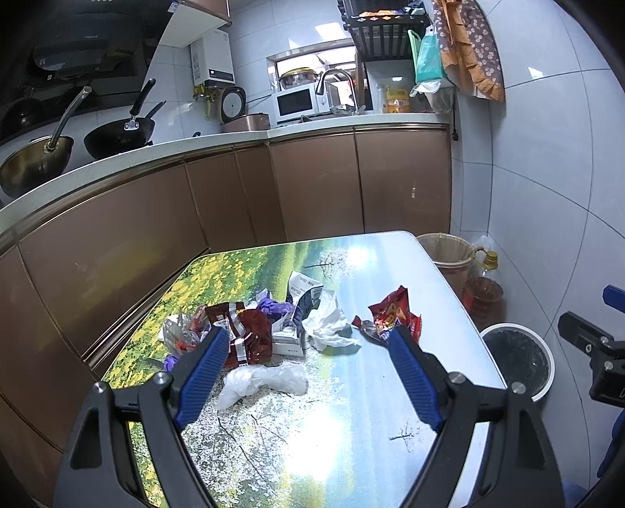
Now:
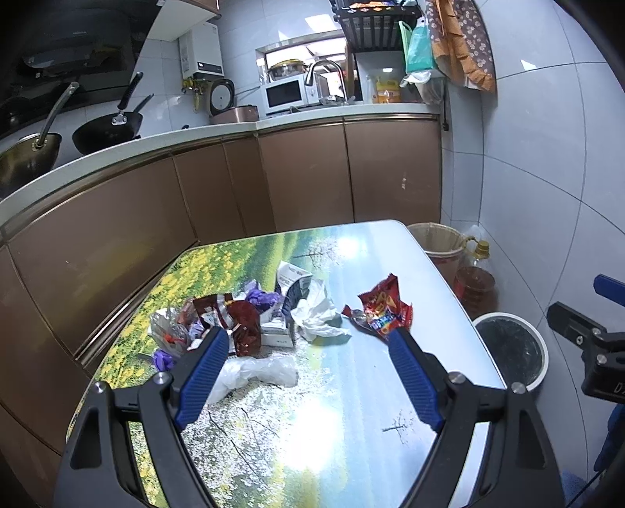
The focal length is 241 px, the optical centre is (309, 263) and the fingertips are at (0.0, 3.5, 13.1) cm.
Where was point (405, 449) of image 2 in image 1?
[411, 458]
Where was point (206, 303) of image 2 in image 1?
[218, 311]
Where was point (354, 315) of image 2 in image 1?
[364, 325]
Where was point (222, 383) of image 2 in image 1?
[233, 390]
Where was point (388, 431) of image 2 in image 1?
[394, 440]
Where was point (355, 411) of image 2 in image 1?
[364, 421]
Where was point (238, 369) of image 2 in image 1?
[249, 376]
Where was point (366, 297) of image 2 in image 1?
[377, 309]
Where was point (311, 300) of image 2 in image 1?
[322, 311]
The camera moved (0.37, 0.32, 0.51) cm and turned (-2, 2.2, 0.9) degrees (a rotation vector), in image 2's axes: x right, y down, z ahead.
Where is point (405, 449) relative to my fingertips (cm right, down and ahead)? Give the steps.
Match in image 1: (411, 458)
Lens distortion: too large to triangulate
Depth by eye ≈ 15.3 cm
Right of the camera ≈ 8.6 cm
Down from the camera ≈ 16.7 cm
Offset = (right, down, depth) - fingertips = (8.6, 16.7, 15.3) - (0.0, 3.5, 13.1) = (8.6, 13.2, 2.2) cm
Would closing now pinch that exact spot? no
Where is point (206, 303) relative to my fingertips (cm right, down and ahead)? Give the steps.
Match in image 1: (218, 311)
Lens distortion: small
With the camera's turn undone = (218, 311) rotated by (2, -2.2, -0.9) degrees = (209, 304)
Parallax in x = 209 - 206 = 3 px, too small to triangulate
Depth by eye ≈ 29.7 cm
Right of the camera ≈ -13.8 cm
Down from the camera ≈ 5.3 cm
Offset = (right, down, depth) - fingertips = (-13.8, 5.3, 29.7) - (0.0, 3.5, 13.1) = (-13.8, 1.8, 16.6) cm
Would closing now pinch that exact spot? no
